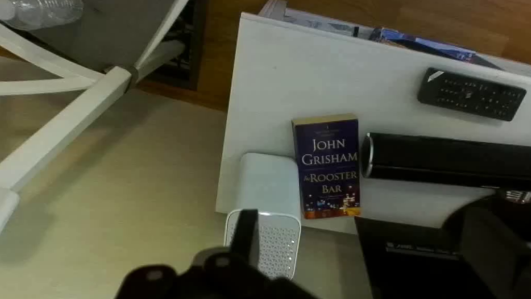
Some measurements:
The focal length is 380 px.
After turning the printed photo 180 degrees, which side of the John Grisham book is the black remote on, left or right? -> left
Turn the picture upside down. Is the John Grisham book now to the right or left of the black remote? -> right
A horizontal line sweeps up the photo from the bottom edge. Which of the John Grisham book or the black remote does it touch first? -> the John Grisham book
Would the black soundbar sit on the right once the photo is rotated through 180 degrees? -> no
